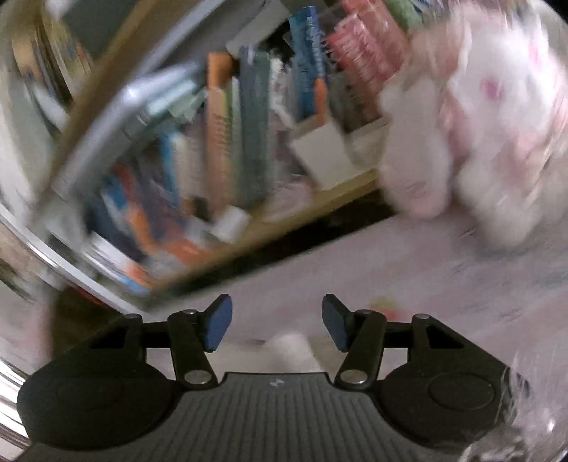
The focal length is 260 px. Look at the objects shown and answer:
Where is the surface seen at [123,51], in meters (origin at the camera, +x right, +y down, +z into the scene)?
(-0.172, -0.211, 0.210)

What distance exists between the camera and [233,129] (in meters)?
0.329

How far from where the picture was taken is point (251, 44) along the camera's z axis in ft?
0.848

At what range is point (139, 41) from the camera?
22.0 cm

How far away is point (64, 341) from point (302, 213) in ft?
2.450

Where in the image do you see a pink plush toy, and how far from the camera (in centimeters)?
[479,124], 13.3 centimeters

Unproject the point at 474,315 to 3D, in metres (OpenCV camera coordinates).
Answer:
(0.149, 0.058, 0.150)

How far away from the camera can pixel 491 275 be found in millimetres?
155

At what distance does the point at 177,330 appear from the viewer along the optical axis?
0.078 m

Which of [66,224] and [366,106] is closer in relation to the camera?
[366,106]

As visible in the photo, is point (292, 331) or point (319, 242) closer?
point (292, 331)

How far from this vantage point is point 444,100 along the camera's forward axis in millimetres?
144

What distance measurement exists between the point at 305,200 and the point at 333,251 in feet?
0.230

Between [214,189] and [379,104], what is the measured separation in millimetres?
276

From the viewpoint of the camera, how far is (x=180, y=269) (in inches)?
17.80

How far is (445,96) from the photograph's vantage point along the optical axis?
0.463 ft

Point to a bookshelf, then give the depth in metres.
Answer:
[230,148], 0.349 metres

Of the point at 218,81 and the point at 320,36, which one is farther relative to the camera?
the point at 218,81

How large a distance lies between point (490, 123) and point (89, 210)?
0.639 m
